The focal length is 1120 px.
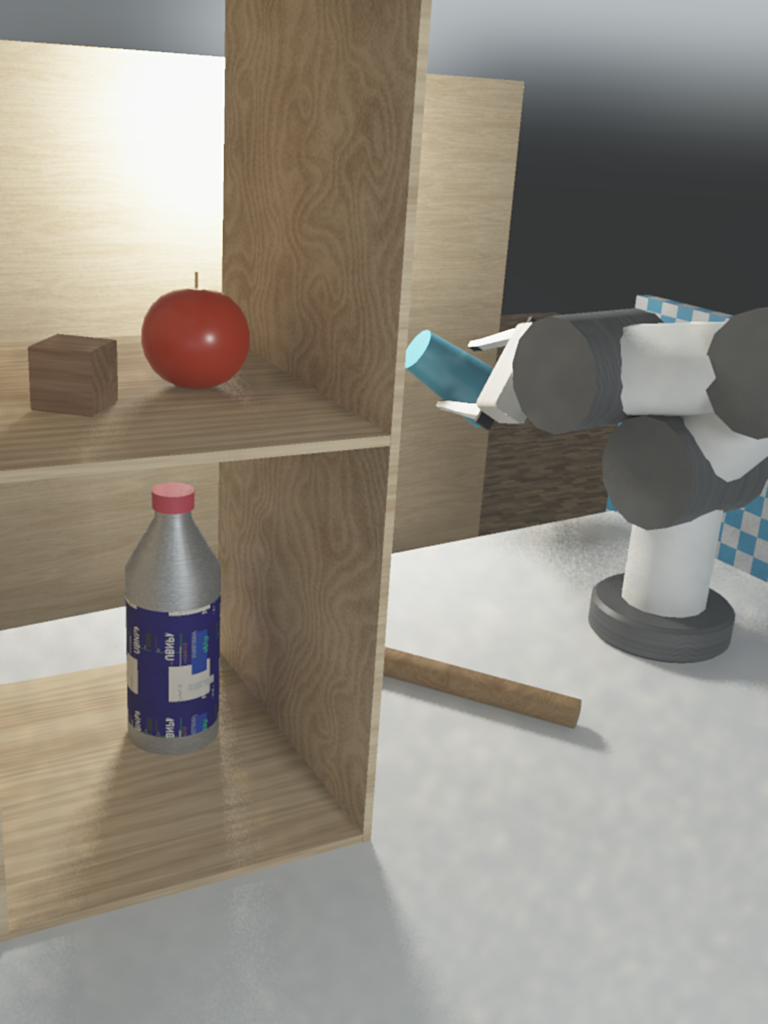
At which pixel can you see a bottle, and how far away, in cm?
(173,630), 79.7 cm

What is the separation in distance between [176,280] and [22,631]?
1.560ft

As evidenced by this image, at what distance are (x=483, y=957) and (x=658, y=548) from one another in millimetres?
471

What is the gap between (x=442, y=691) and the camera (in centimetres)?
95.1

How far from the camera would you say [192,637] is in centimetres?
80.4

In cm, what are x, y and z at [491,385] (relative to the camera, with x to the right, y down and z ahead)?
(10.9, -12.8, 113.9)

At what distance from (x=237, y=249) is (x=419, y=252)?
0.66 m

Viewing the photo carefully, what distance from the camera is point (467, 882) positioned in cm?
73.0

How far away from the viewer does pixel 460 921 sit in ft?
2.28

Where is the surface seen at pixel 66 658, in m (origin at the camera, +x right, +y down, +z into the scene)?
(-0.275, 0.127, 0.971)

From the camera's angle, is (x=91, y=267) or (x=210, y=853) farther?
(x=91, y=267)

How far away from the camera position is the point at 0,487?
125.9cm

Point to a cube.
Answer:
(73, 374)

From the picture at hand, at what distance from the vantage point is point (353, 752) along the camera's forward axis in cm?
75.8

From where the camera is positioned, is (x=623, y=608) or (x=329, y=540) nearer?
(x=329, y=540)

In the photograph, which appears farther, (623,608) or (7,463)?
(623,608)

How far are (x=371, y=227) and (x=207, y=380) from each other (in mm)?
145

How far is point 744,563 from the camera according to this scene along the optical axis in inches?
49.26

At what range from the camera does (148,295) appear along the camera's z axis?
1280 millimetres
